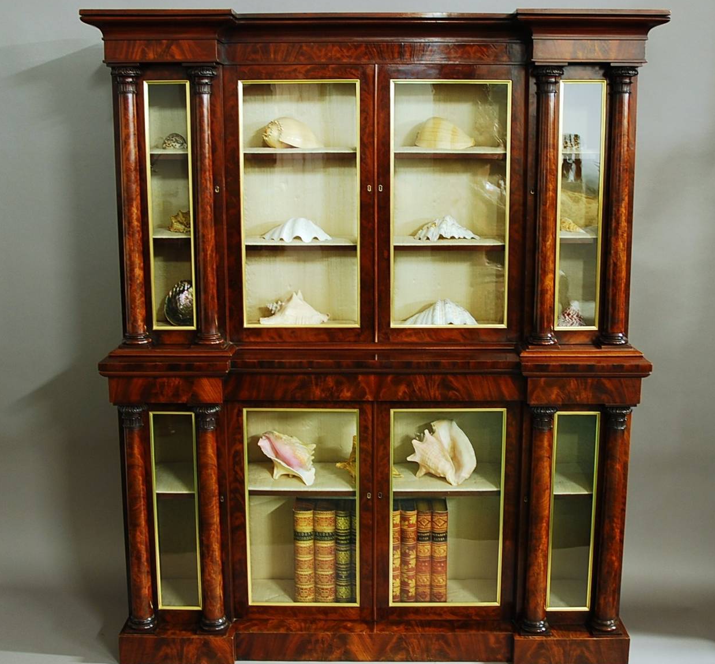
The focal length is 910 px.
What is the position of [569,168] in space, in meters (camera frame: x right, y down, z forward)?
(0.73, -0.56, 3.13)

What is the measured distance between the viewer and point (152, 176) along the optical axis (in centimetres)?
314

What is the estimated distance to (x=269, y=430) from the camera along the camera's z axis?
334cm

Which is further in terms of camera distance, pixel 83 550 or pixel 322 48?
pixel 83 550

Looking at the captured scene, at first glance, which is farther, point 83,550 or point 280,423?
point 83,550

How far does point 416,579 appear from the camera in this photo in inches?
133

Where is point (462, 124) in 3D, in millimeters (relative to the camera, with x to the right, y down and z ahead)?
(370, -731, 3200)

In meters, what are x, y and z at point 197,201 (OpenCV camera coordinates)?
(-0.55, -0.45, 3.11)

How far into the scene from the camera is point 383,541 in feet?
11.0

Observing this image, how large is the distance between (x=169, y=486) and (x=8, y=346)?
1.14m

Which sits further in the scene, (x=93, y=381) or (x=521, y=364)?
(x=93, y=381)

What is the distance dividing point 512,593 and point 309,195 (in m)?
1.64

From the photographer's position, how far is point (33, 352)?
12.9 ft

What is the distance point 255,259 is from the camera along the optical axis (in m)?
3.27

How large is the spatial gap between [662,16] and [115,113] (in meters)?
1.83

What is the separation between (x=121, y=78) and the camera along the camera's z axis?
9.96ft

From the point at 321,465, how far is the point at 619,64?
1.76 meters

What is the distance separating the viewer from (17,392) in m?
3.96

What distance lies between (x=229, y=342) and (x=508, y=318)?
996 millimetres

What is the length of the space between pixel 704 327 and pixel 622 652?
4.61 feet

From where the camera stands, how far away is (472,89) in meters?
3.16
